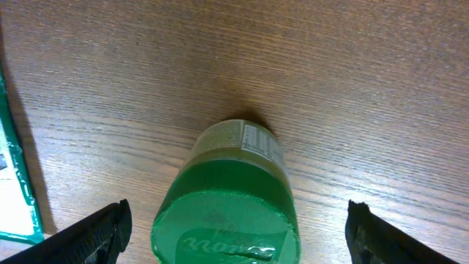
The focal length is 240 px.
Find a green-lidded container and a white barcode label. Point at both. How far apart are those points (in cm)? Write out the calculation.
Green-lidded container: at (225, 223), depth ~ 9.6 cm
White barcode label: at (259, 143), depth ~ 13.1 cm
Gap across the image ~ 3.5 cm
Depth gap = 13.1 - 9.6 = 3.5 cm
Distance = sqrt(gap across the image**2 + depth gap**2) = sqrt(3.5**2 + 3.5**2) = 4.9 cm
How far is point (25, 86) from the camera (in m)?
0.174
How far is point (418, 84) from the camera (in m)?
0.146
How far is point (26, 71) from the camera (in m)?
0.169
